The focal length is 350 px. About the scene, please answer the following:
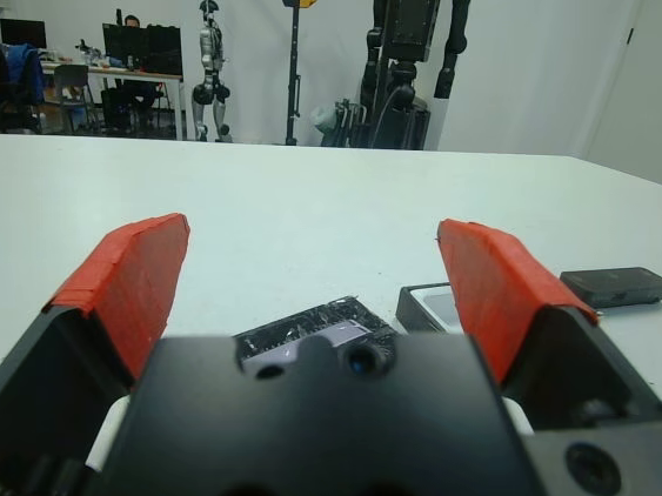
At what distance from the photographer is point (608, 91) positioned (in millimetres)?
2226

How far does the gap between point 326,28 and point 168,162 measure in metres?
1.652

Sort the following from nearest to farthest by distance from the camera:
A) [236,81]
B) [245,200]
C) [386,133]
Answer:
[245,200] < [386,133] < [236,81]

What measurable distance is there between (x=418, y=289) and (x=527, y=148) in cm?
252.1

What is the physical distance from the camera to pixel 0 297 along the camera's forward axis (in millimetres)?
186

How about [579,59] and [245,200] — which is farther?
[579,59]

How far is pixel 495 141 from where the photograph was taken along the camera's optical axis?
2272 mm

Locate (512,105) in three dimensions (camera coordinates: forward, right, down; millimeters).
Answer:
(2187, 1083, -854)

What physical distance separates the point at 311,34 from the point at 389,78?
0.737 meters

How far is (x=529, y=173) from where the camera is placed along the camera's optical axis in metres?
0.634

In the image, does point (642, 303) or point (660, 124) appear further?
point (660, 124)

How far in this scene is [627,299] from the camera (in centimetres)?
26.0

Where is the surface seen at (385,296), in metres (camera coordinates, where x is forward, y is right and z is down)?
(0.236, 0.036, 0.033)

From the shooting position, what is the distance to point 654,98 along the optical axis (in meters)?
1.989

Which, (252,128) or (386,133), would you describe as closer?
(386,133)

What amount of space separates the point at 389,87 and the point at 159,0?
6.135ft

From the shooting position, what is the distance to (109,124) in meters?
2.295

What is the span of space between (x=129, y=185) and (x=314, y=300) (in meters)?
0.276

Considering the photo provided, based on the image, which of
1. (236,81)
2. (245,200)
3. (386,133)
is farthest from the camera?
(236,81)

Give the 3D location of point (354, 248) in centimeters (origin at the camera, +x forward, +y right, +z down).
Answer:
(29.8, 2.0, 0.1)

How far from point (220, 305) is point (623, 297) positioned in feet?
0.917

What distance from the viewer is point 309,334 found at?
15.6cm

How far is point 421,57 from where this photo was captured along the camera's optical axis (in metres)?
1.282
